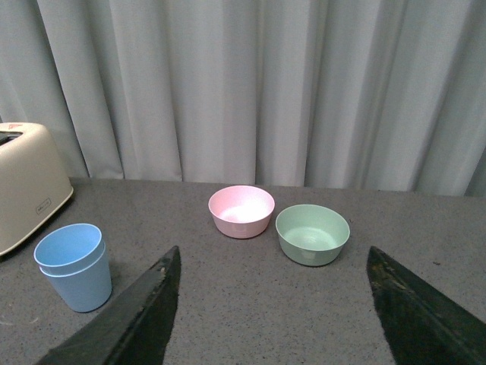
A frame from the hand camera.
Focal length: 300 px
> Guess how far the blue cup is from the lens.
41.5 cm
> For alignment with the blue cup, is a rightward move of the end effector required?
no
